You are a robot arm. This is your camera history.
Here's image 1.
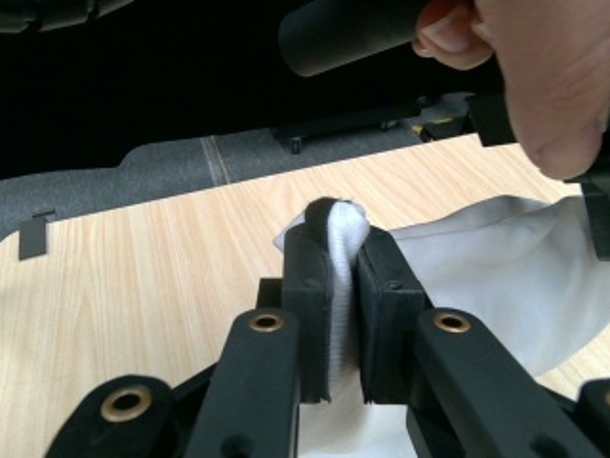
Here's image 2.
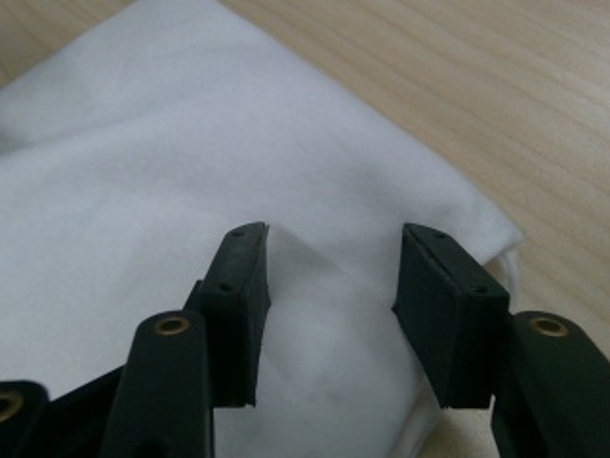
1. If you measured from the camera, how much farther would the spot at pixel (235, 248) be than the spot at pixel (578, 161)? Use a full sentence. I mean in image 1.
The depth of the spot at pixel (235, 248) exceeds that of the spot at pixel (578, 161) by 24.9 cm.
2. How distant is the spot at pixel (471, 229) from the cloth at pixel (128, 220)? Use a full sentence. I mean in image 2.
The straight-line distance between the cloth at pixel (128, 220) and the spot at pixel (471, 229) is 8.2 cm.
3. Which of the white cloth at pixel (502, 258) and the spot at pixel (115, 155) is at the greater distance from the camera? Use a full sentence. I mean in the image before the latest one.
Comparing the white cloth at pixel (502, 258) with the spot at pixel (115, 155), the object at greater depth is the spot at pixel (115, 155).
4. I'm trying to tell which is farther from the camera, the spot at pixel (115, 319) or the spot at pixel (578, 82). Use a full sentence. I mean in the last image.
Looking at the spot at pixel (115, 319) and the spot at pixel (578, 82), the one further back is the spot at pixel (578, 82).
